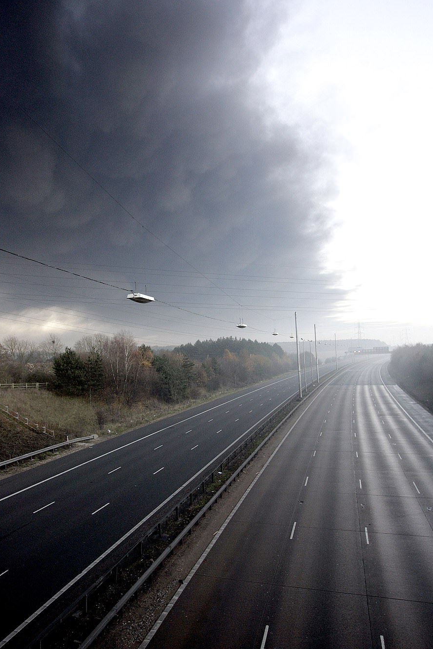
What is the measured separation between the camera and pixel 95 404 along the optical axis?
49730 mm

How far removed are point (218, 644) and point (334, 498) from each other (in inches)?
464

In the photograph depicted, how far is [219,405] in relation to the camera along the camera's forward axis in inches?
2278

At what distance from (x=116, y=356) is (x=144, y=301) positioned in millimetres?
47208

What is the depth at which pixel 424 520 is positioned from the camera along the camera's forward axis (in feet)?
52.5

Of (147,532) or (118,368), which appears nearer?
(147,532)

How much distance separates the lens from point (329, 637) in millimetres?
9015

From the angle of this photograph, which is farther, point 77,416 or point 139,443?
point 77,416

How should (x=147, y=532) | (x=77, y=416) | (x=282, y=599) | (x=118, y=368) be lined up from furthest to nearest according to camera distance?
(x=118, y=368)
(x=77, y=416)
(x=147, y=532)
(x=282, y=599)

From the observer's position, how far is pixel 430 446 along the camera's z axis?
2993 centimetres

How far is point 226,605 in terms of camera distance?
10247 mm

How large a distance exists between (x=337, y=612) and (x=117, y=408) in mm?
44754

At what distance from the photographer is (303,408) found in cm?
5158

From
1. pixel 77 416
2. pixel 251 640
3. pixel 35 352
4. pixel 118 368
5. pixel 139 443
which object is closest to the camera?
pixel 251 640

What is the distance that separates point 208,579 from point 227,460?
13198 mm

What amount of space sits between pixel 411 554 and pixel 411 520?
339 centimetres

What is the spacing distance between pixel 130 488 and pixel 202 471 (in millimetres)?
5115

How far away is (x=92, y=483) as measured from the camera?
71.8 ft

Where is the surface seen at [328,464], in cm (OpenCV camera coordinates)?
(795, 1001, 2511)

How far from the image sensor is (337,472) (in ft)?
76.1

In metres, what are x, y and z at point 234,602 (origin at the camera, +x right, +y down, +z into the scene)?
(0.54, 8.26, 10.38)

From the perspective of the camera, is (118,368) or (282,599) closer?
(282,599)

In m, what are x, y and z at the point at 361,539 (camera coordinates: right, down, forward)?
(5.82, 8.71, 14.23)
